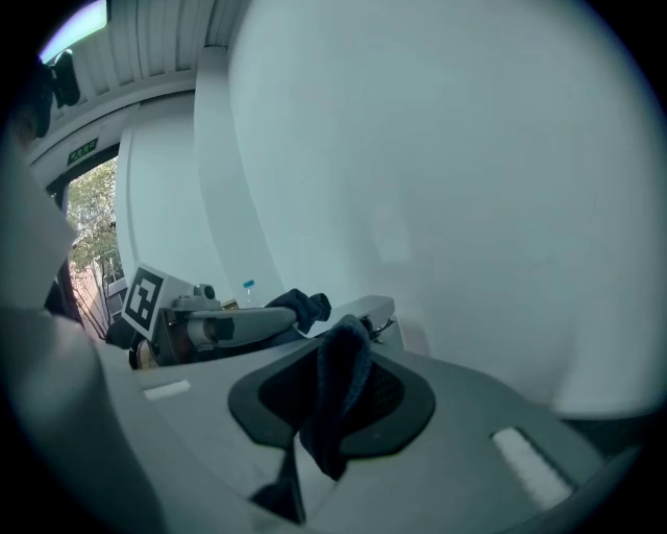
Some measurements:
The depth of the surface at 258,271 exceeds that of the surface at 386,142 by 43.7cm.
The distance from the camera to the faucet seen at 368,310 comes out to 13.7cm.
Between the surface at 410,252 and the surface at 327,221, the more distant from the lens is the surface at 327,221.
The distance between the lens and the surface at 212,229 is 49.9cm.
